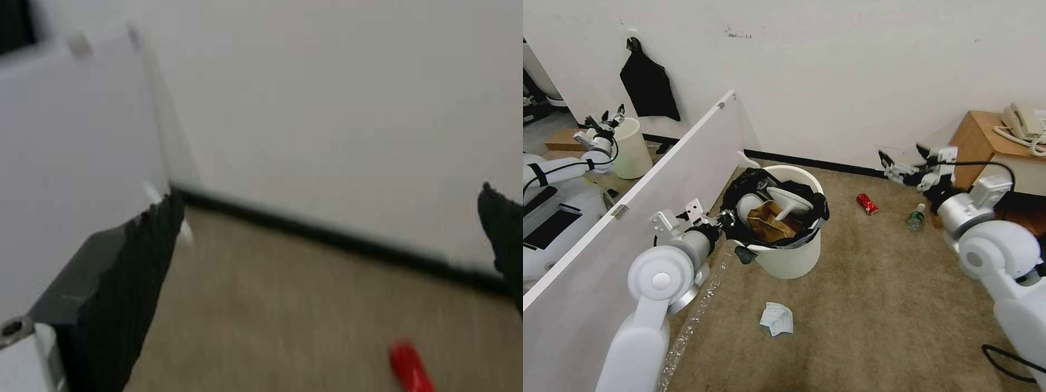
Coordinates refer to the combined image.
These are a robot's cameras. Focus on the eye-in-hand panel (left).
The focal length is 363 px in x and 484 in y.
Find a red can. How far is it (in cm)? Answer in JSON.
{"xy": [415, 382], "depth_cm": 65.5}
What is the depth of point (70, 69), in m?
0.73
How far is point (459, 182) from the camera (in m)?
0.73
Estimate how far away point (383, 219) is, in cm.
82.6
